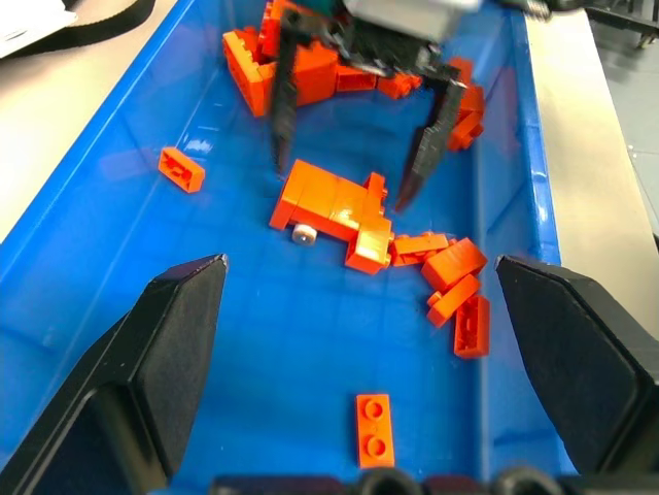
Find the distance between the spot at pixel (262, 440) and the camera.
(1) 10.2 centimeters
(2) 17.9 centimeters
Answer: (2)
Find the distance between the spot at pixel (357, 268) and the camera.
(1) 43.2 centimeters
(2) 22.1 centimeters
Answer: (2)
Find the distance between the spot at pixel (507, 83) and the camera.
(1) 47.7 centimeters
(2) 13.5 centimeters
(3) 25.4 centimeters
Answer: (3)
